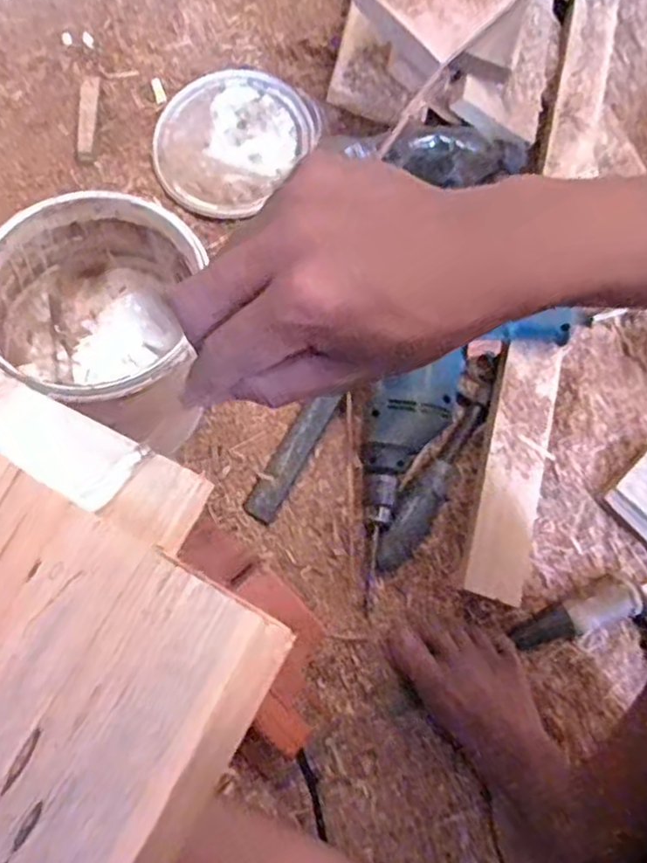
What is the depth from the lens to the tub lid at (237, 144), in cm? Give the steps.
Edge pixels: (286, 82), (177, 205)
True size across the line of sight ≈ 18.1 cm
Apparent size = √((286 - 177)² + (205 - 82)²) = 164 px
Focal length ≈ 680 px
Distance from the camera = focal length × true size / apparent size = 680 × 18.1 / 164 = 75.0 cm
